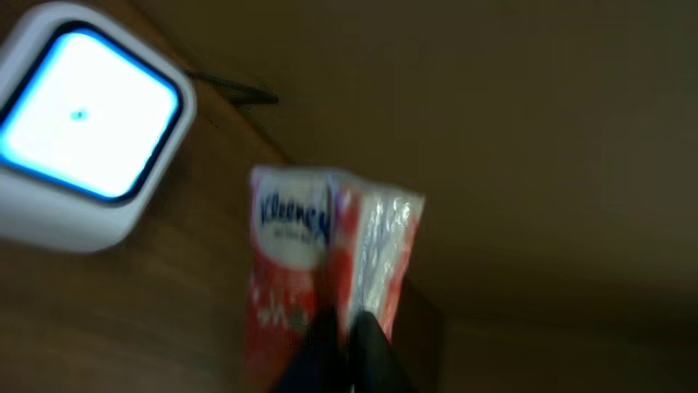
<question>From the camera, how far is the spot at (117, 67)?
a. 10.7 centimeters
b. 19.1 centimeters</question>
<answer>b</answer>
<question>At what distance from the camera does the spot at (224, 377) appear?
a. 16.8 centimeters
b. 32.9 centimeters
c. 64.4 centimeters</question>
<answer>b</answer>
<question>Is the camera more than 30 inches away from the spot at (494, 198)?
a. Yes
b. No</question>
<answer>b</answer>
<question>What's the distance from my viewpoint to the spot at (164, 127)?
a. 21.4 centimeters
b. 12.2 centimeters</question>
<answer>a</answer>
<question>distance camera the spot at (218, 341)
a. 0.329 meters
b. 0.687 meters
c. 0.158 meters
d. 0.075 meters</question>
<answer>a</answer>
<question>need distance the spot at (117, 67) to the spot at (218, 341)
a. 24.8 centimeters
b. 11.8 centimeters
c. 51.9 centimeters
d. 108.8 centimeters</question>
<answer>a</answer>
